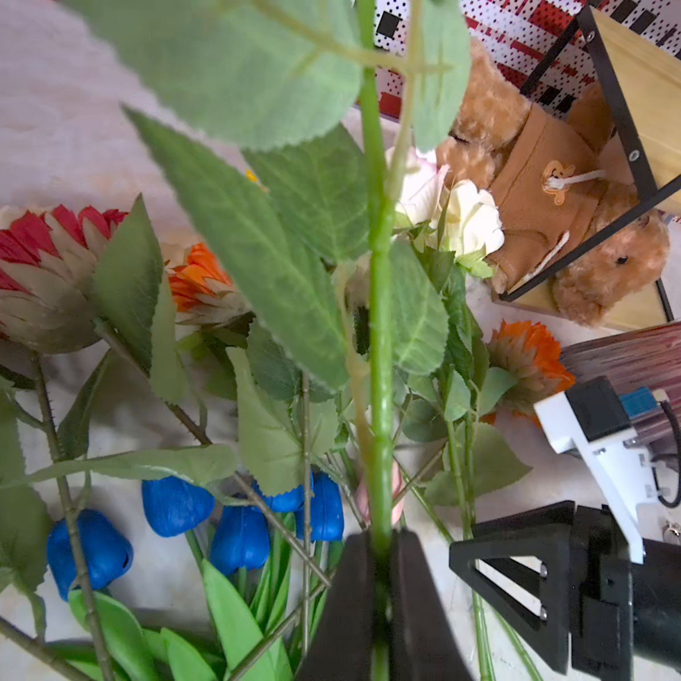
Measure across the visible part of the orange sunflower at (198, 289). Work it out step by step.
Physical size ≈ 4.1 cm
Opposite edges: (181, 265), (222, 323)
Apparent size = √((222 − 181)² + (323 − 265)²) = 71 px
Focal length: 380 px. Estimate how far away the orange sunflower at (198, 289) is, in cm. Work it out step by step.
Distance from the camera = focal length × physical size ÷ apparent size = 380 × 4.1 ÷ 71 = 21.9 cm
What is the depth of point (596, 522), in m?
0.231
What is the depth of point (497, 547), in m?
0.236
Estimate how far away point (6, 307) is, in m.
0.170
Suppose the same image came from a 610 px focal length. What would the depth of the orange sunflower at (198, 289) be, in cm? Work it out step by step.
Distance from the camera = focal length × physical size ÷ apparent size = 610 × 4.1 ÷ 71 = 35.2 cm
